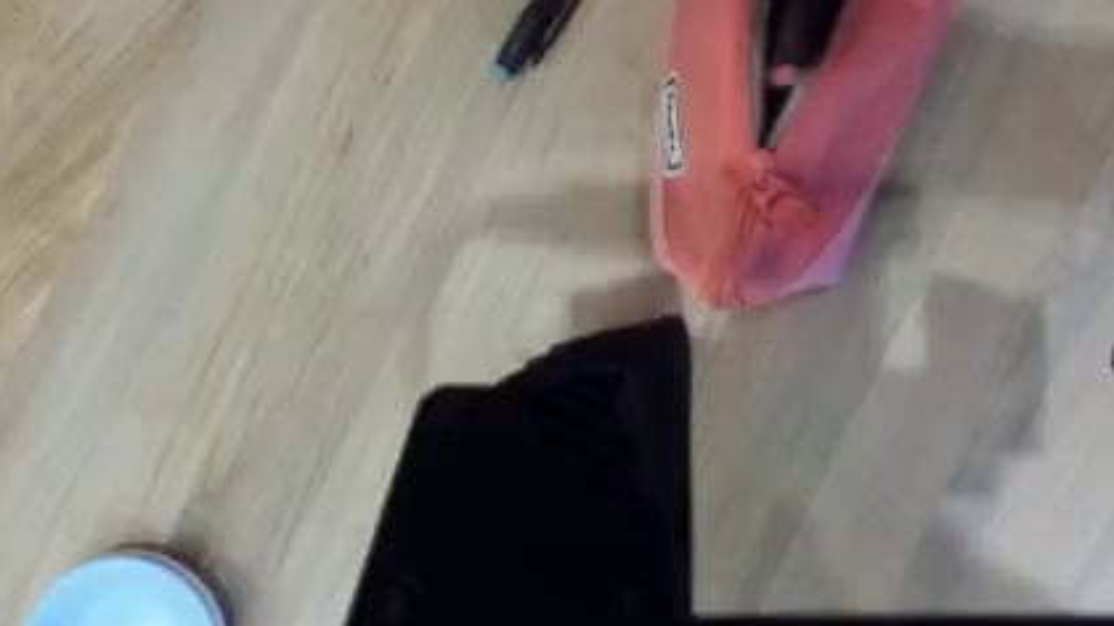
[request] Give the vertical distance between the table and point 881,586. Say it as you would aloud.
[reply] Zero centimetres.
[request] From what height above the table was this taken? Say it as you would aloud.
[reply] Forty centimetres.
